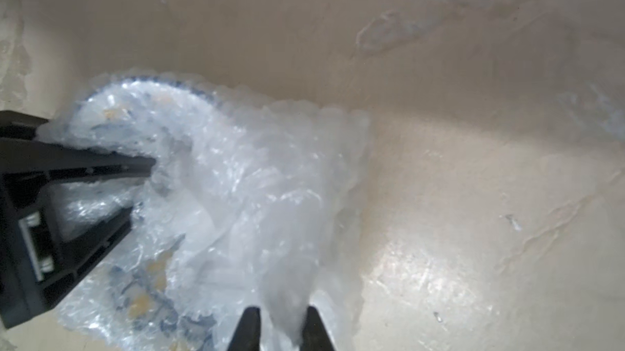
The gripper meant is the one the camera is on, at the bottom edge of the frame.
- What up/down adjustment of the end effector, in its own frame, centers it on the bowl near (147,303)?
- Down 4.3 cm
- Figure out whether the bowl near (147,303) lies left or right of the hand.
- Left
